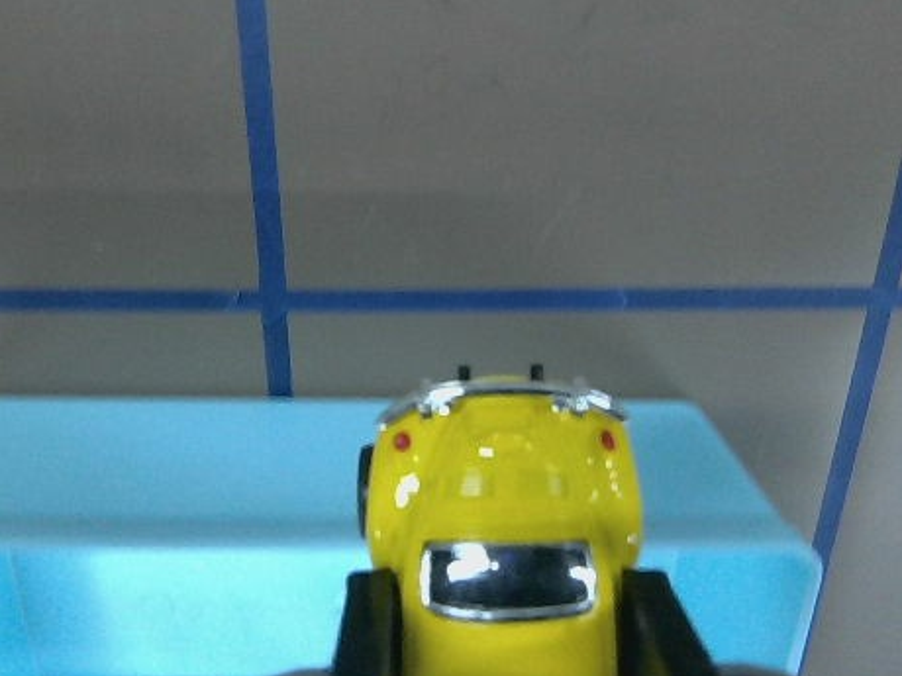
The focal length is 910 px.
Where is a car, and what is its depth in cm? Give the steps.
Position in the image: (499, 486)
Endpoints: (375, 568), (630, 568)
Apparent span = 630 - 375 = 255 px
Real span ≈ 4.3 cm
Distance from the camera = focal length * real span / apparent span = 910 * 4.3 / 255 = 15.3 cm
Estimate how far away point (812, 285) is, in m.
0.356
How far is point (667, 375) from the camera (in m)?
0.372
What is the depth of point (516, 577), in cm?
13.9
